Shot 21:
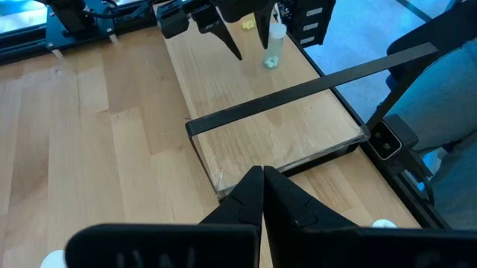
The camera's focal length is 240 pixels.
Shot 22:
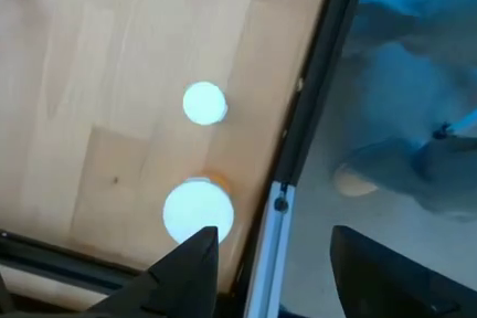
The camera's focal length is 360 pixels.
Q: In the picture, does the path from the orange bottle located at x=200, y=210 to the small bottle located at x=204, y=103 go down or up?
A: up
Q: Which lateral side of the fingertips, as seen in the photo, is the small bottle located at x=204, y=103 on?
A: left
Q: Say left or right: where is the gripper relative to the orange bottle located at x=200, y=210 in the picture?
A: right
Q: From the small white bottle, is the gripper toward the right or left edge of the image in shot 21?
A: left
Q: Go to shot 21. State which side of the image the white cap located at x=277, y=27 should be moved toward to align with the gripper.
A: left
